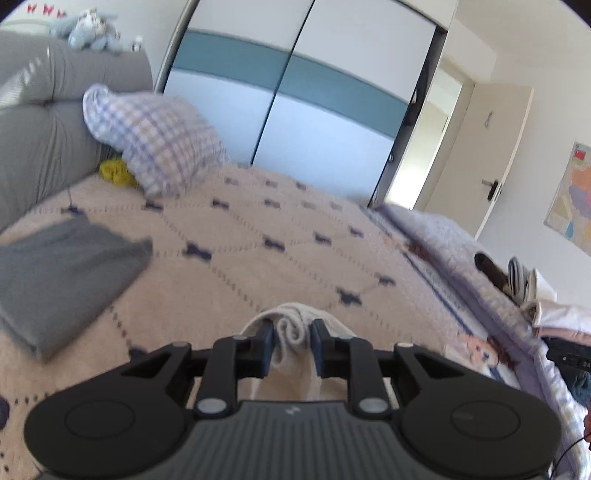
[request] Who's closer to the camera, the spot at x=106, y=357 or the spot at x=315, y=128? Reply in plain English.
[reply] Of the two, the spot at x=106, y=357 and the spot at x=315, y=128, the one nearest the camera is the spot at x=106, y=357.
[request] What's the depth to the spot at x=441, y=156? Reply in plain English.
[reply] The spot at x=441, y=156 has a depth from the camera of 252 cm.
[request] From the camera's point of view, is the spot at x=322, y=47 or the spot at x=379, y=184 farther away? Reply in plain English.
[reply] In terms of distance to the camera, between the spot at x=379, y=184 and the spot at x=322, y=47 the larger belongs to the spot at x=379, y=184.
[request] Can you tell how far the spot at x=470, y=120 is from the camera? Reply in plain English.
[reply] Looking through the camera, the spot at x=470, y=120 is about 208 cm away.
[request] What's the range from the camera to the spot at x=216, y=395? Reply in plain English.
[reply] The spot at x=216, y=395 appears at a camera distance of 6 cm.
